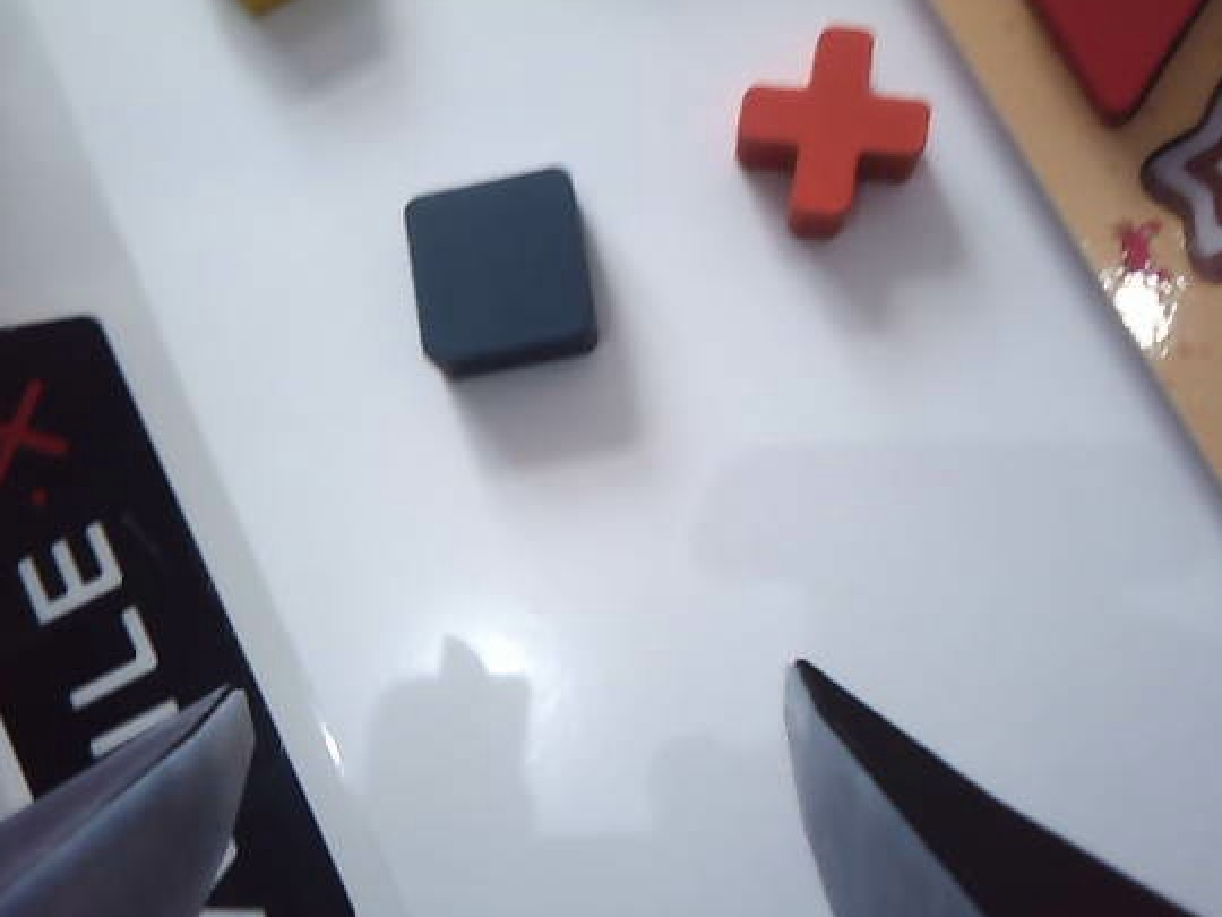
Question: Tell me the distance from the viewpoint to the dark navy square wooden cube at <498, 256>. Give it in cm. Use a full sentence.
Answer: The depth of the dark navy square wooden cube at <498, 256> is 19.5 cm.

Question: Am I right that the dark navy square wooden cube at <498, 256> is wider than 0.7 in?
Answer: yes

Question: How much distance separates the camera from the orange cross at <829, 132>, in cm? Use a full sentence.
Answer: The z-distance from the camera to the orange cross at <829, 132> is 19.1 cm.

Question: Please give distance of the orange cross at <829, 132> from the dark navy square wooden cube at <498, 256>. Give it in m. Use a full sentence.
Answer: As the crow flies, the orange cross at <829, 132> to the dark navy square wooden cube at <498, 256> is 0.065 m.

